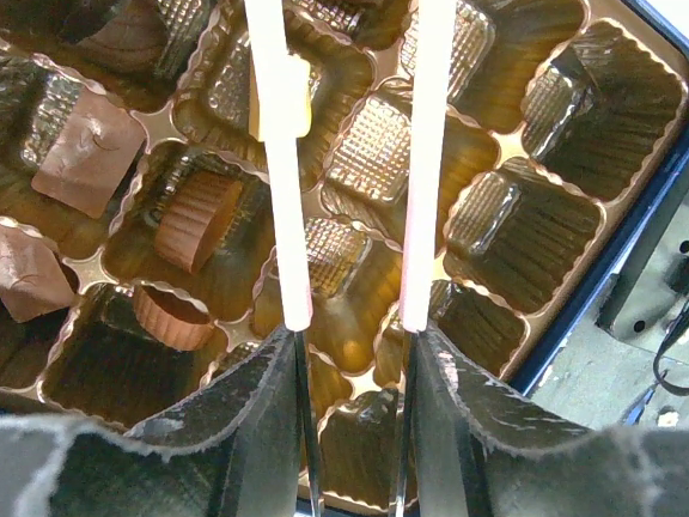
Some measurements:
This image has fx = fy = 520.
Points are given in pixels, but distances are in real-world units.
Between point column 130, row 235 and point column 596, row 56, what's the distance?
6.1 inches
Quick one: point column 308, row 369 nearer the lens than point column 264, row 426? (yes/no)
no
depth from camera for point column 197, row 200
6.3 inches
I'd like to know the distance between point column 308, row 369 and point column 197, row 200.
2.5 inches
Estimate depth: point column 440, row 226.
6.2 inches
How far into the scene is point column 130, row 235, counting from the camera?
6.0 inches
